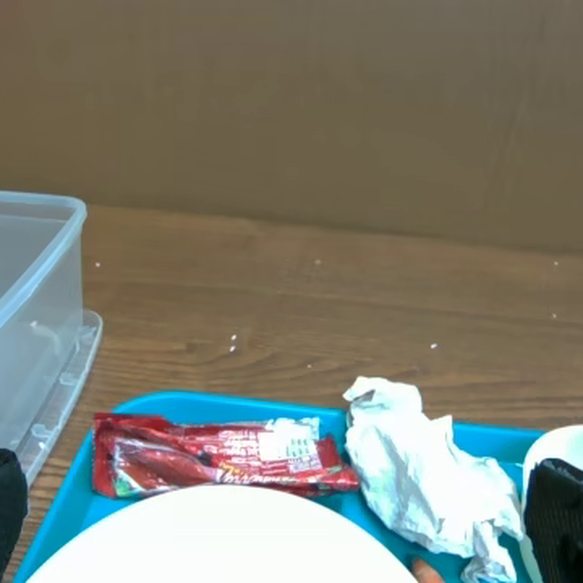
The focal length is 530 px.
> What sideways direction in this view does the white tissue need to be moved for it to be in line with the gripper?
left
> In this wrist-camera shot, is the red wrapper to the right or the left of the white tissue?
left
> Moving forward 10 centimetres, would the gripper's fingertips stop short of the red wrapper?
yep
